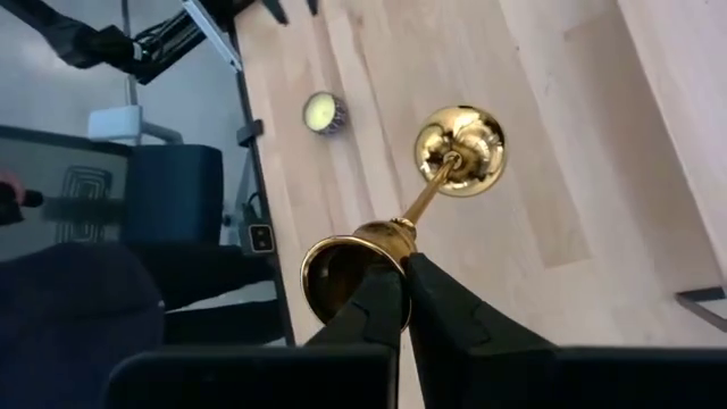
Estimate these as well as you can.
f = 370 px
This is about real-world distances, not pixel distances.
1. Calculate the distance from the point at (143, 280) to the point at (144, 83). No need to be exact.
43 centimeters
2. Calculate the distance from the point at (666, 198) to the point at (140, 312). No need to be exact.
83 centimeters
3. Please identify which of the point at (143, 280) and the point at (503, 224) is nearest the camera.
the point at (503, 224)
